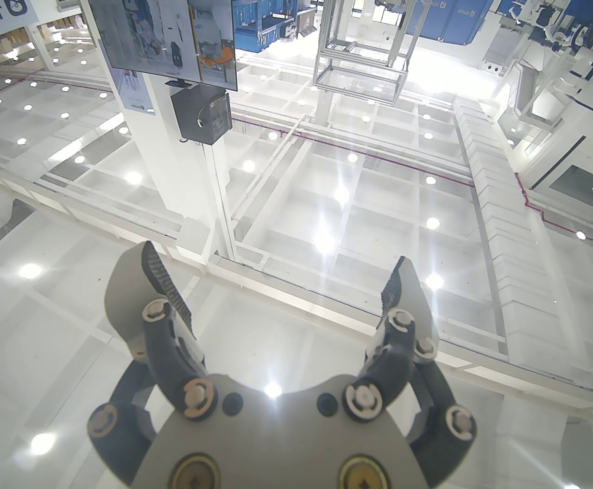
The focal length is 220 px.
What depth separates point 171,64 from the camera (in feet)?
4.100

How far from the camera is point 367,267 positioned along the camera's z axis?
3275 mm

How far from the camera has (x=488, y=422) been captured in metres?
2.499

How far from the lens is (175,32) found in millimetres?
1124

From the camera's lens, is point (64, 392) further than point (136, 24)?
Yes

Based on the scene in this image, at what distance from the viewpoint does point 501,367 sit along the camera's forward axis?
7.094 feet

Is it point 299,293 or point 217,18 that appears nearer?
point 217,18

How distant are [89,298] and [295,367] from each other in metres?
3.136

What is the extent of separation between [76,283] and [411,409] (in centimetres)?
499.0

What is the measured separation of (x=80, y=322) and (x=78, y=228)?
176.9 centimetres

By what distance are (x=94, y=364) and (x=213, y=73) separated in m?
3.537

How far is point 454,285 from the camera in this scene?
3.225 meters

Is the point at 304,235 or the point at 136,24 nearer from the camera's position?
the point at 136,24

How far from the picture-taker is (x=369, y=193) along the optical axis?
13.337ft

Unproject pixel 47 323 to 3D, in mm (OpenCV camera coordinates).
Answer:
(-3368, 1089, 2828)

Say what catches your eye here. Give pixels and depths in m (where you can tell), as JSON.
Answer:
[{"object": "high coffered ceiling", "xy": [394, 194], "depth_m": 4.055}, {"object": "white pillar", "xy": [186, 175]}]

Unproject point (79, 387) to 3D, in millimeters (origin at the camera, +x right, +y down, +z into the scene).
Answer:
(-2566, 1736, 2486)

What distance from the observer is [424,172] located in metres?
4.380
